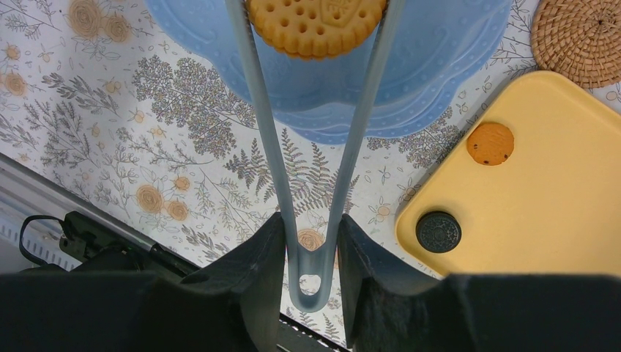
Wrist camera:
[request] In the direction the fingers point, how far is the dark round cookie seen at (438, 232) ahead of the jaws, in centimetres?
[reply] Approximately 9.1 centimetres.
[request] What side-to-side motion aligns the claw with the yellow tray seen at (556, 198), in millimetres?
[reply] Right 245 millimetres.
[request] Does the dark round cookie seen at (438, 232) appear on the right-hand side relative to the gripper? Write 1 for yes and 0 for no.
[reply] 1
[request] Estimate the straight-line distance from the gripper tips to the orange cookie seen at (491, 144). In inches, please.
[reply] Approximately 9.5 inches.
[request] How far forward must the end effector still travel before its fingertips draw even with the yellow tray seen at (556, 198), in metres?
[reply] Approximately 0.106 metres.
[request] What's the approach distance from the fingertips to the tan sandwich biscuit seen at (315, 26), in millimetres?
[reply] Approximately 18 millimetres.
